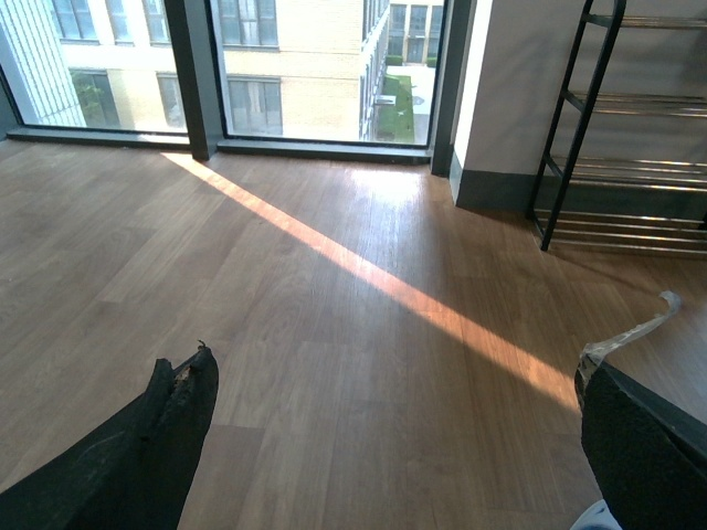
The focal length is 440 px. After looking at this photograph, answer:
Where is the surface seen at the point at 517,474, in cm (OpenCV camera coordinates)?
(22.3, 27.5, 59.4)

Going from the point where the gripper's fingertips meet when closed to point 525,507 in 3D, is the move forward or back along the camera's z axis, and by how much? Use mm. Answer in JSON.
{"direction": "forward", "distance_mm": 456}

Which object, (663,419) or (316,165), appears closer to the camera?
(663,419)

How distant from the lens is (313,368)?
29.31 inches

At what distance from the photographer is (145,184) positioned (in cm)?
139.1

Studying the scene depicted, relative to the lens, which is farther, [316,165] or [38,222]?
[316,165]

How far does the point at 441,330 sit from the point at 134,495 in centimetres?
78.4

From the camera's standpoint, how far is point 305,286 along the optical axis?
3.079 feet

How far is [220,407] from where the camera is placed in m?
0.676

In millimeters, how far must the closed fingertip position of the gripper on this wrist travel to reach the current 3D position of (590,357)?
45

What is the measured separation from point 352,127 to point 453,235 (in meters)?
0.698

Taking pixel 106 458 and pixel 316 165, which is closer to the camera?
pixel 106 458

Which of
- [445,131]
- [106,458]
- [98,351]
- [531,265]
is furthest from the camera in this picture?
[445,131]

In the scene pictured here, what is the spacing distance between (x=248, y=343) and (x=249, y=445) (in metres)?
0.206

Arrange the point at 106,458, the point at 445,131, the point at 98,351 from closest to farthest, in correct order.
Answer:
the point at 106,458 < the point at 98,351 < the point at 445,131

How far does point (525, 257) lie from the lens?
41.40 inches

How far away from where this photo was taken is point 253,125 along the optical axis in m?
1.663

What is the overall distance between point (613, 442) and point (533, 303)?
0.875 meters

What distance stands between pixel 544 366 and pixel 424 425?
0.250 metres

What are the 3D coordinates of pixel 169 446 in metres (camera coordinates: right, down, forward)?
(-0.033, 0.031, 0.078)

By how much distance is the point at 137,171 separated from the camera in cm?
147.8

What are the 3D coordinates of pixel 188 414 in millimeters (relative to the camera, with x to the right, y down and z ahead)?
(-32, 28, 85)

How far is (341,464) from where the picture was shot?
60.5cm

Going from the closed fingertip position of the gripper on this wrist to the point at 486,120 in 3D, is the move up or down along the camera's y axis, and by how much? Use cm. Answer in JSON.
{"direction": "up", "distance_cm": 40.9}

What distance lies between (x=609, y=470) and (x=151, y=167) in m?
1.666

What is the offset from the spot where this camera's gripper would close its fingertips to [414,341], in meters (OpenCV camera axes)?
(0.103, 0.106, 0.698)

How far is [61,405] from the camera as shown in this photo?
67.6cm
